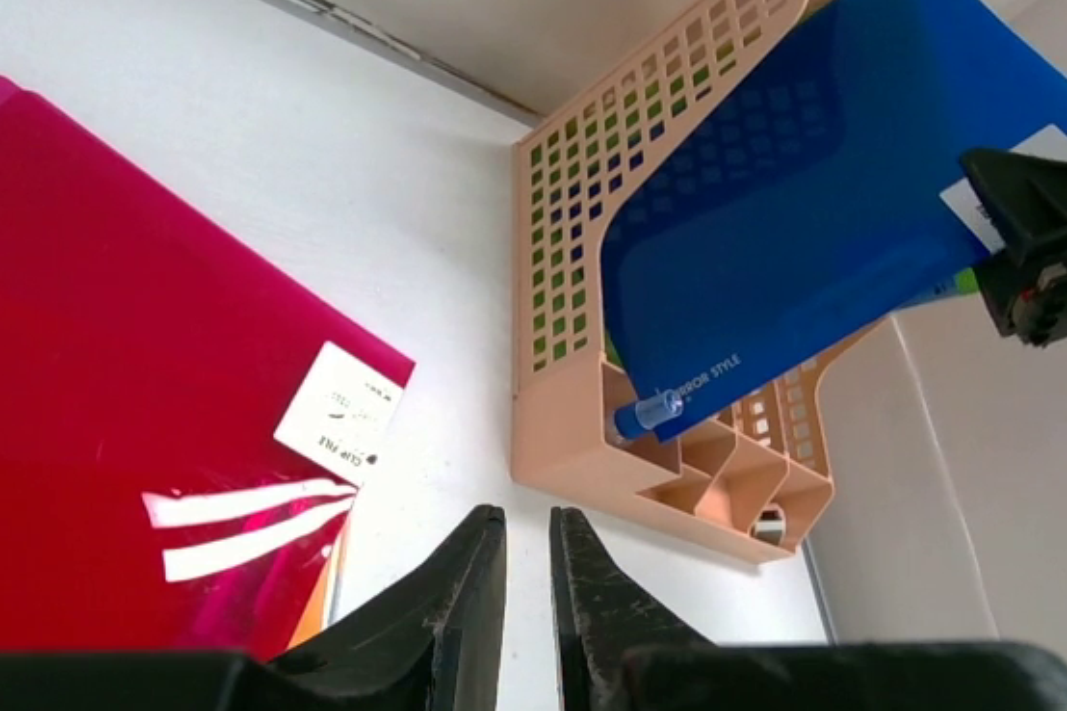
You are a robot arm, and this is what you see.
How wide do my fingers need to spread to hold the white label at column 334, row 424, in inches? 2.1 in
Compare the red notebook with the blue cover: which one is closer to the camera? The red notebook
